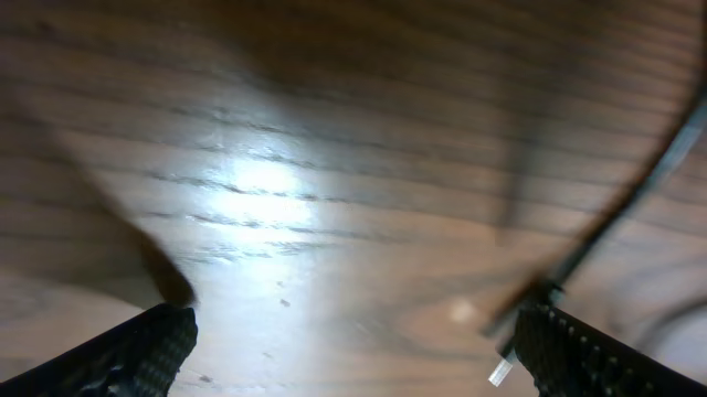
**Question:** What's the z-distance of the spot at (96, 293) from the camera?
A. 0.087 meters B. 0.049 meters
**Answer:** A

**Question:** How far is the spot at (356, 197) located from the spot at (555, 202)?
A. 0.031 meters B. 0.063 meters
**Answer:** B

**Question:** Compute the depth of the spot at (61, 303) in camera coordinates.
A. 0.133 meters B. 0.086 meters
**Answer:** B

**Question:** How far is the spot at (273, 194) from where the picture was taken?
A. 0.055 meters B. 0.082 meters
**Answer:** B

